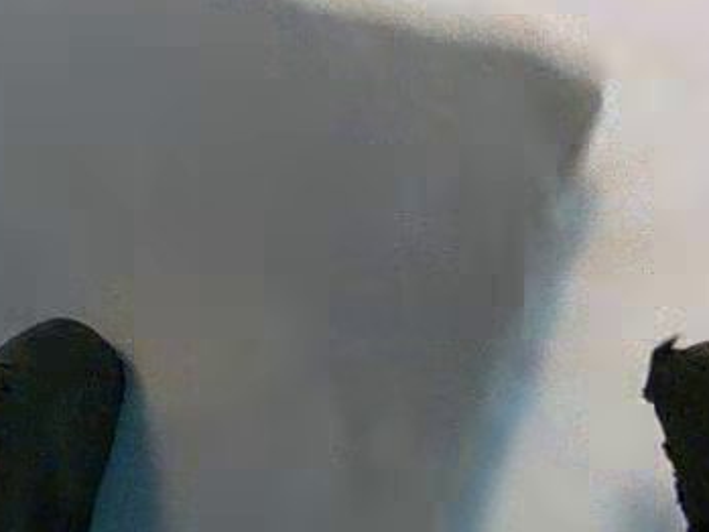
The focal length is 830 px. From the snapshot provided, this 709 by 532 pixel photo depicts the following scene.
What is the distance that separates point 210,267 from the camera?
0.121m

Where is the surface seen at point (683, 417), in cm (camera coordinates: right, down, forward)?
(3.8, 1.7, 9.4)

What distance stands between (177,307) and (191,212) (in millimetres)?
18

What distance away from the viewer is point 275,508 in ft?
0.341

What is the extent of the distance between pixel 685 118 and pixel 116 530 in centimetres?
19.0

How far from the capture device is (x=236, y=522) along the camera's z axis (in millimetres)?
102

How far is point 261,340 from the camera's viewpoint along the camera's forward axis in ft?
0.385

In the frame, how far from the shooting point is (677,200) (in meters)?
0.211

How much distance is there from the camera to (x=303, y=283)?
12.2cm

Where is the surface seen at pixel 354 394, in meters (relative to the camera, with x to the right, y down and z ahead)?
(0.000, 0.018, 0.116)

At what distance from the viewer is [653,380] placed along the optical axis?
10.3cm

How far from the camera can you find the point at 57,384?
86mm

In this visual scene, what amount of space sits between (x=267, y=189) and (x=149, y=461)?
0.049 m

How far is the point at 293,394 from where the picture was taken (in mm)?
114

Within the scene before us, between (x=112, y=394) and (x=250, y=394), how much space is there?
0.94 inches

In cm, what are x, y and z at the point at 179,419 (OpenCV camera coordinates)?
(-2.4, 2.1, 10.9)

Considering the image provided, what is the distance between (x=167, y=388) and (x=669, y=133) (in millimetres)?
166
